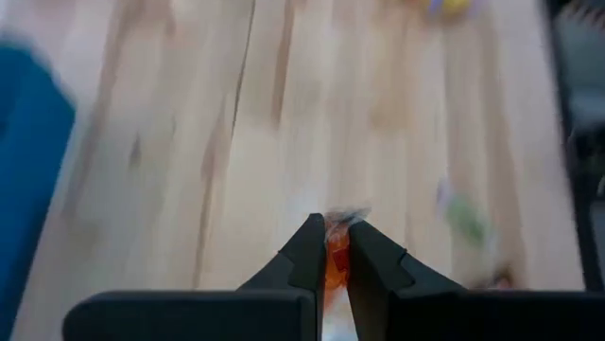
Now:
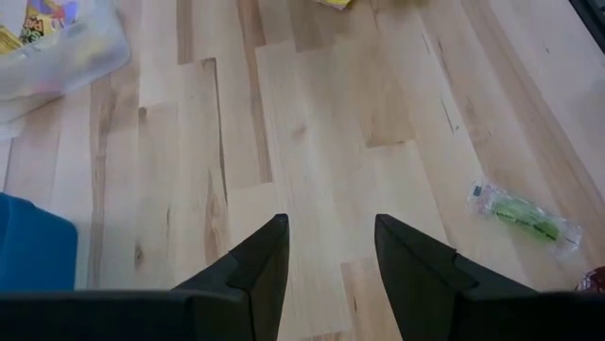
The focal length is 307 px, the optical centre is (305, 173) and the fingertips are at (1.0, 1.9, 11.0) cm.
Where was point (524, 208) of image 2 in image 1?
[466, 214]
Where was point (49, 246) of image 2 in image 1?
[52, 122]
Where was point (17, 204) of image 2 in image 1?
[37, 74]
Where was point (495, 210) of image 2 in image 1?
[447, 213]
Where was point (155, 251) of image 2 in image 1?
[152, 156]
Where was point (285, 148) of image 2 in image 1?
[300, 98]
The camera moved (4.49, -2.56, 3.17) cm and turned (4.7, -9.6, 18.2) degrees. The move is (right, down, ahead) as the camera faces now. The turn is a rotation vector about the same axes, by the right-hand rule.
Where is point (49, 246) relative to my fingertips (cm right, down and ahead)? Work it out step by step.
Match in image 1: (52, 122)
Lens distortion: small
Corrected for the turn = (52, 122) rotated by (-4.7, 9.6, -18.2) degrees = (129, 216)
Shift in x = 129 - 49 = 80 px
Pixels from centre = 129 - 305 = -176 px
Depth = (focal length * move right - pixels from centre * move ahead) / shift = (307 * 4.49 - (-176) * 3.17) / 80 = (1378.43 - (-557.92)) / 80 = 1936.35 / 80 = 24.2 cm
Right of the camera ~ -20.4 cm
Down from the camera ~ 5.8 cm
Offset = (right, down, depth) - fingertips = (-20.4, 5.8, 24.2) - (1.0, 1.9, 11.0) = (-21.4, 3.9, 13.2) cm
Is that point where the fingertips would close? no
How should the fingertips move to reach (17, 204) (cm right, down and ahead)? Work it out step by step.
Match in image 1: (37, 74)
Lens distortion: small
Corrected for the turn = (37, 74) rotated by (-4.7, 9.6, -18.2) degrees = (108, 180)
Shift in x = 108 - 17 = 91 px
Pixels from centre = 108 - 305 = -197 px
Depth = (focal length * move right - pixels from centre * move ahead) / shift = (307 * 4.49 - (-197) * 3.17) / 91 = (1378.43 - (-624.49)) / 91 = 2002.92 / 91 = 22.0 cm
Right of the camera ~ -20.9 cm
Down from the camera ~ 2.2 cm
Offset = (right, down, depth) - fingertips = (-20.9, 2.2, 22.0) - (1.0, 1.9, 11.0) = (-21.9, 0.3, 11.0) cm
Is that point where the fingertips would close? no
